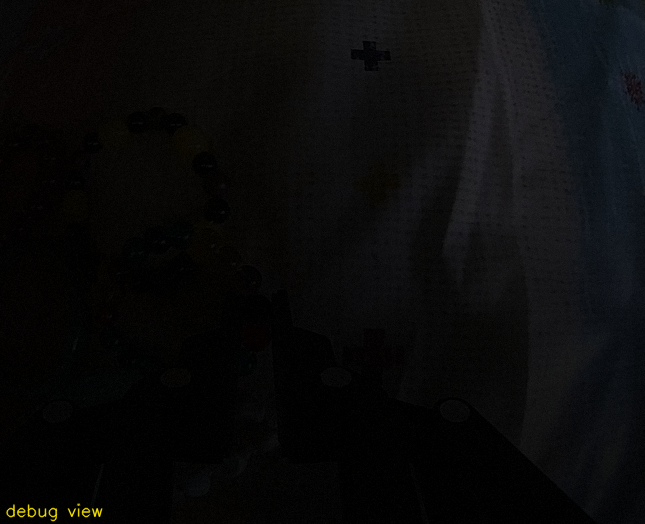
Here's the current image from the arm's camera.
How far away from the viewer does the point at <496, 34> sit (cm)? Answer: approximately 13.4 cm
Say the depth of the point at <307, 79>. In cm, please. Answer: approximately 13.7 cm
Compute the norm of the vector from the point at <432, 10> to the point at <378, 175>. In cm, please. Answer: approximately 8.7 cm
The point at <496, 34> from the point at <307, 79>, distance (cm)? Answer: approximately 9.0 cm
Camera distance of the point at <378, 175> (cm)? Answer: approximately 12.8 cm
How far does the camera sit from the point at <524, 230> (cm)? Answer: approximately 12.3 cm
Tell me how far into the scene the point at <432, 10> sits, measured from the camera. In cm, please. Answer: approximately 13.9 cm
